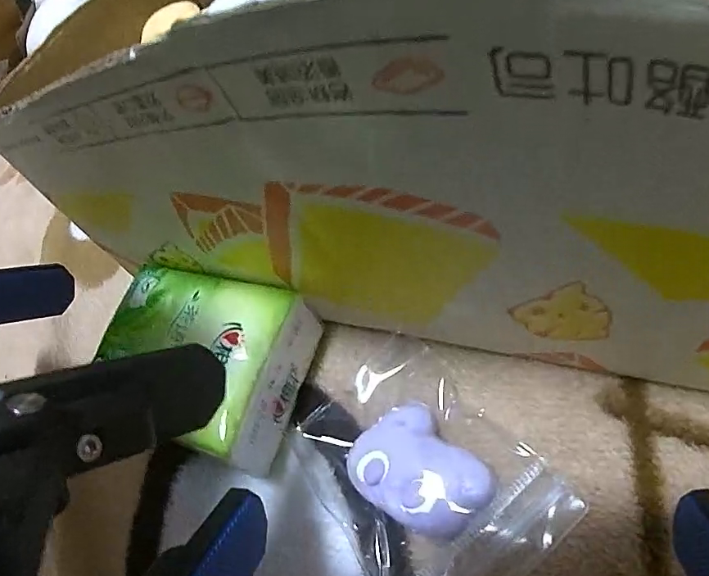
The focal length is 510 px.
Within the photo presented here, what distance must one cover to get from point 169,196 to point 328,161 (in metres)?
0.06

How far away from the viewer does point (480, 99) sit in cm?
6.3

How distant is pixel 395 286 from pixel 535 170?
59 mm

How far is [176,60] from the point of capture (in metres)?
0.08

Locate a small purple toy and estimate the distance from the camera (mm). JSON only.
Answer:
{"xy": [420, 479], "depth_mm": 123}

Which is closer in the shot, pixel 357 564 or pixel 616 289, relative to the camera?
pixel 616 289

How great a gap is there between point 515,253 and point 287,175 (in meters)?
0.05

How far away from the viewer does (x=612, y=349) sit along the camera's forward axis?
4.36 inches

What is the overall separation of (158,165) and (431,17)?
3.11 inches

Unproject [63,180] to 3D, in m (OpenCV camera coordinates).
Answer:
(-0.093, -0.035, 0.138)

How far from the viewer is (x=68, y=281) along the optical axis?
171 mm

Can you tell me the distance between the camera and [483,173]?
76mm

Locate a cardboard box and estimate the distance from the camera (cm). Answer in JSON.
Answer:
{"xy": [555, 151], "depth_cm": 6.6}

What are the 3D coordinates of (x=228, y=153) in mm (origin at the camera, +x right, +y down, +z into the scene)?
(-26, -27, 98)

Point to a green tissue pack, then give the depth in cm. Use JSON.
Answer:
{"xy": [250, 333], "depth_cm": 14.2}

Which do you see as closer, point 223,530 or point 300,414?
point 223,530

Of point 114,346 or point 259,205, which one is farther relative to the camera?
point 114,346

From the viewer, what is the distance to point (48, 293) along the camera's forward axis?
6.49 inches

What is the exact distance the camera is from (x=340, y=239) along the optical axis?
11.4 cm

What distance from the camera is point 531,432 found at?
126 millimetres
